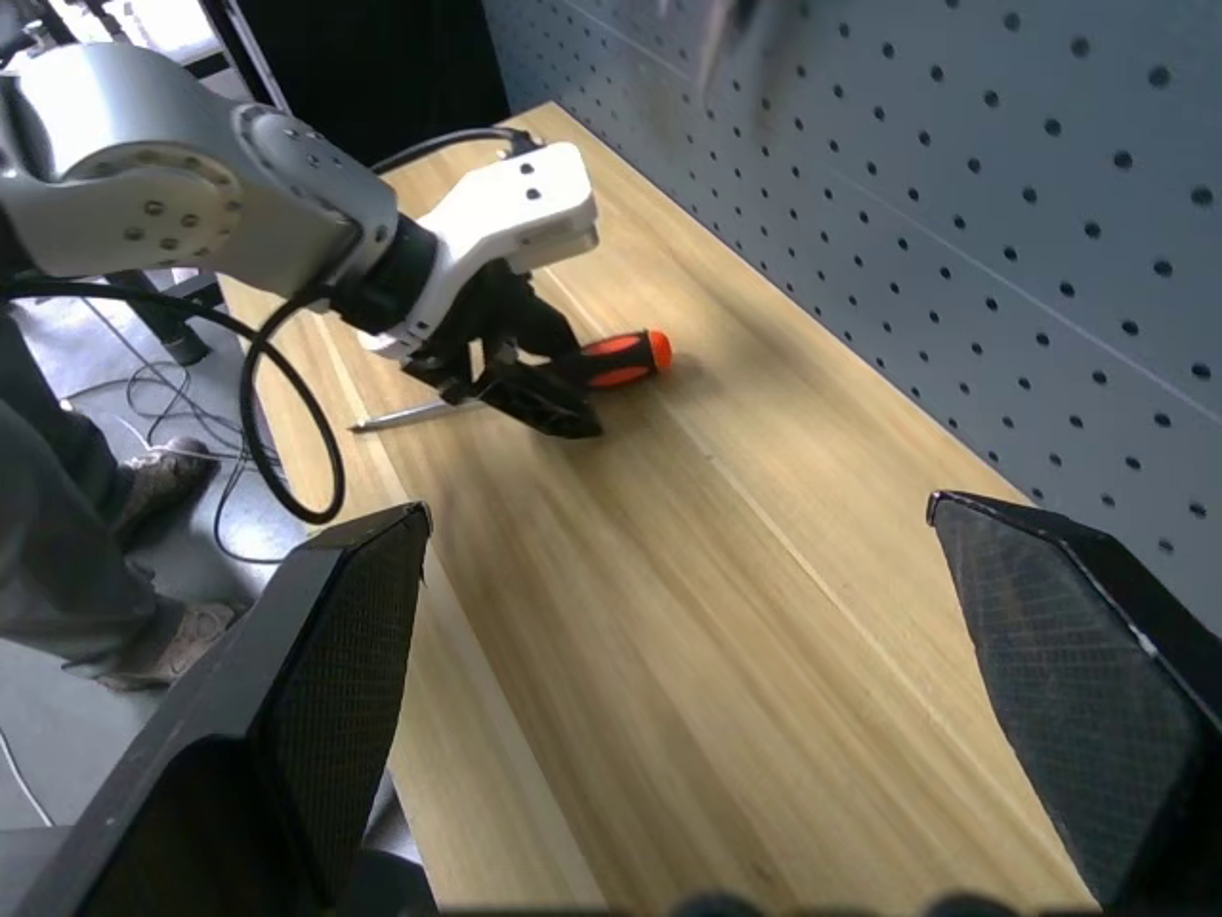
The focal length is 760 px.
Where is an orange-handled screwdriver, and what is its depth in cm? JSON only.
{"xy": [617, 362], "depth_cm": 38.9}
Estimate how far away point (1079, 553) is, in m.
0.076
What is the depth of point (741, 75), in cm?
35.5
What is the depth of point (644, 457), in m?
0.373
